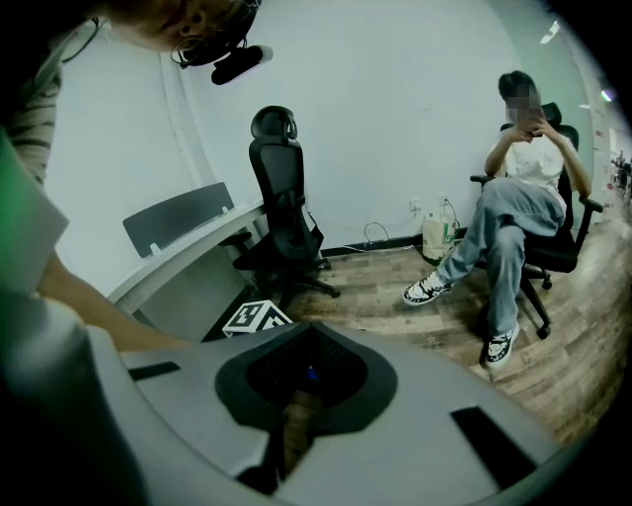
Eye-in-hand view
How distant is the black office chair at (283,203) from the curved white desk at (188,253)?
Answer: Approximately 20.4 inches.
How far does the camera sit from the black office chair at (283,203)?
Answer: Approximately 30.0 inches.
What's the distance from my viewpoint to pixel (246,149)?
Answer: Approximately 40.8 inches.
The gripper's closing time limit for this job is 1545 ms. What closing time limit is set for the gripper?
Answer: 1545 ms
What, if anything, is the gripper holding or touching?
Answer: Nothing that can be clearly made out
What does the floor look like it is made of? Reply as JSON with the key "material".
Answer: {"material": "wood or wood-look planks"}
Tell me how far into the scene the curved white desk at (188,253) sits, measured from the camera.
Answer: Approximately 14.4 inches.
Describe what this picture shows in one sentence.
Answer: A wide, fisheye-like view of an office with pale walls shows a desk, an empty chair, a seated person holding something up in front of their face, and part of another person at the upper left, with grey device parts in the foreground.
